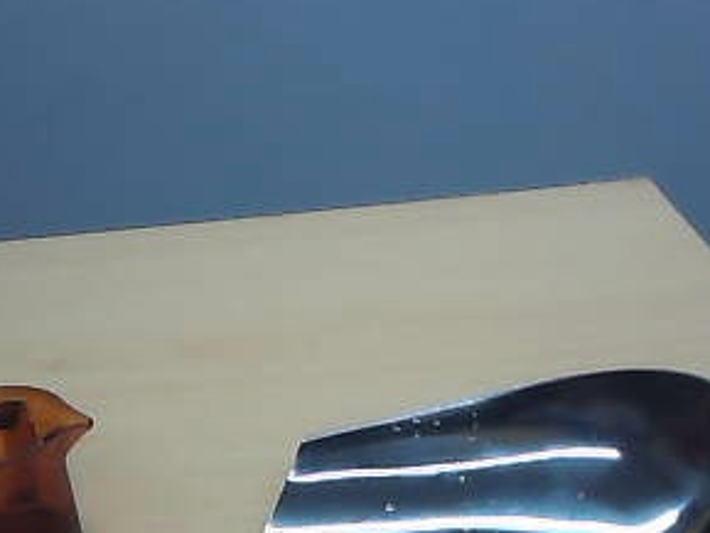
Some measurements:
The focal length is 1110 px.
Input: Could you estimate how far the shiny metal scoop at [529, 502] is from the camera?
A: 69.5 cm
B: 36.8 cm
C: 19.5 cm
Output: B
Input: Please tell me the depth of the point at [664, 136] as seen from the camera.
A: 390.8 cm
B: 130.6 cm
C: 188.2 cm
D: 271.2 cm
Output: C
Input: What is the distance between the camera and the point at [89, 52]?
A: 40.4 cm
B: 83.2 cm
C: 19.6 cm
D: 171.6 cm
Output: D
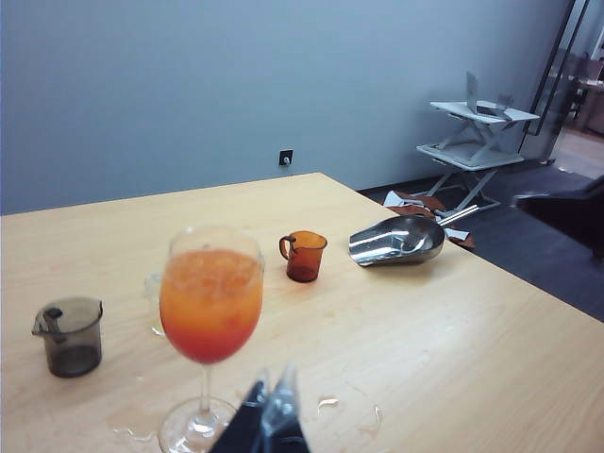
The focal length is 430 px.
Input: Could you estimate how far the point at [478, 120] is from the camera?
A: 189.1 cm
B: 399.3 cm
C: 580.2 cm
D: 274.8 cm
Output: D
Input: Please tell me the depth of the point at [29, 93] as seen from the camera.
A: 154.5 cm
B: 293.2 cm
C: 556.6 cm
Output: A
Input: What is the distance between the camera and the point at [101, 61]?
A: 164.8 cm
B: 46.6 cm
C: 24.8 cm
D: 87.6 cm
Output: A
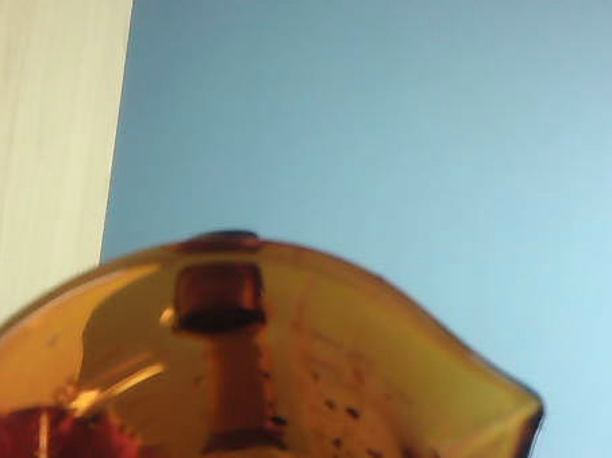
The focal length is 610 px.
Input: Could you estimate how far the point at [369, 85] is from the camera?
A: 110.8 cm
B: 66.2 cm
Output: B
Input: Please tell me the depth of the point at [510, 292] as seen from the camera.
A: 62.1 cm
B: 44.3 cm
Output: A
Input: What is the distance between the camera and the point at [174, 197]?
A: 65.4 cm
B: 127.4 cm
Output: A
